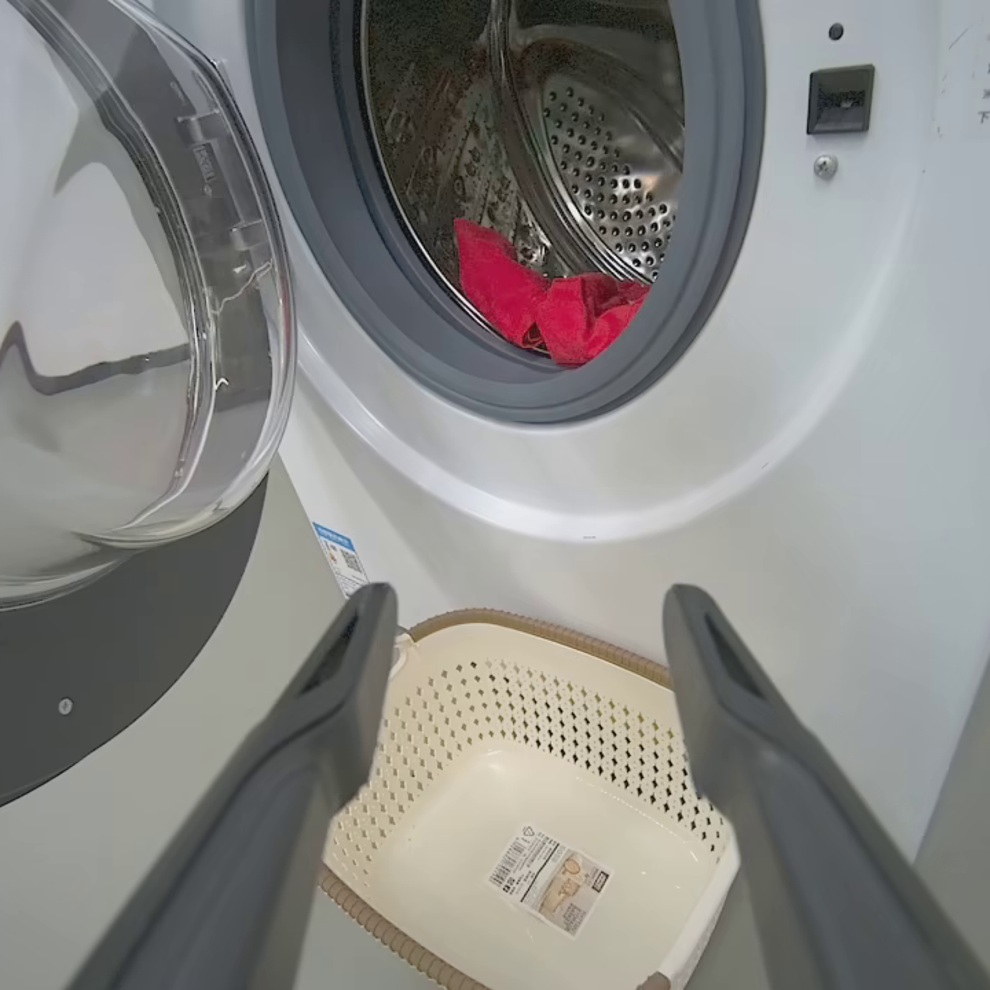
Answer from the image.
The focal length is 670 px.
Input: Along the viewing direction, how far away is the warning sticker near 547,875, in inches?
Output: 18.9
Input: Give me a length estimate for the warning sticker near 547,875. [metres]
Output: 0.073
